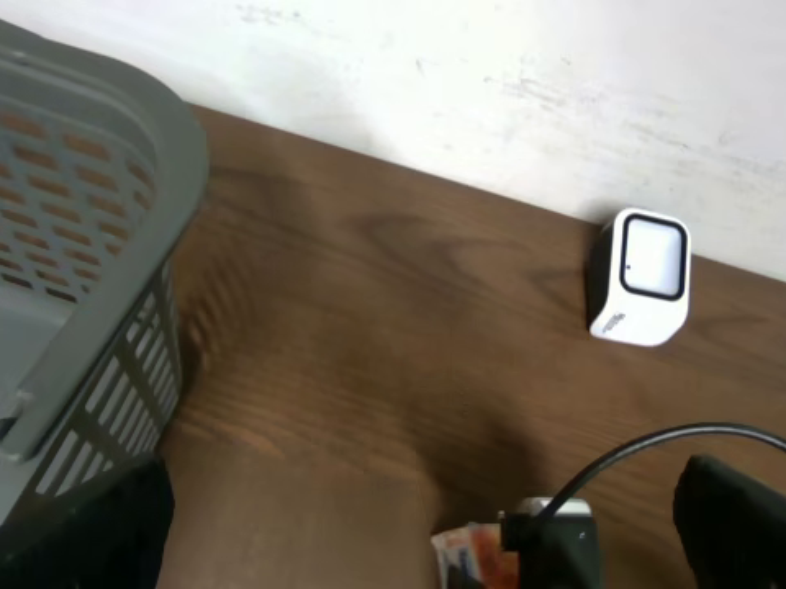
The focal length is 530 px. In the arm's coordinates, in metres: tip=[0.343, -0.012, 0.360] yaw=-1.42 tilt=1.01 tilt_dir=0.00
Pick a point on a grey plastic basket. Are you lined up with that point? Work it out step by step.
Grey plastic basket: at (49, 161)
Going straight down, the gripper lands at: (304, 579)
Gap right in the picture ≈ -0.195 m
Gap up in the picture ≈ 0.223 m
Picture right, in the arm's axes = (cos(yaw), sin(yaw)) = (cos(-1.42), sin(-1.42)) = (0.150, -0.989)
Picture up, in the arm's axes = (-sin(yaw), cos(yaw)) = (0.989, 0.150)
Move = gap right × picture right + gap up × picture up = -0.195 × (0.150, -0.989) + 0.223 × (0.989, 0.150) = (0.191, 0.226) m
New position = tip + move = (0.343, -0.012) + (0.191, 0.226) = (0.534, 0.214) m
Length of the move = √(0.191² + 0.226²) = 0.296 m
Lined up (within 0.02 m)? 0.296 ≥ 0.02, so no
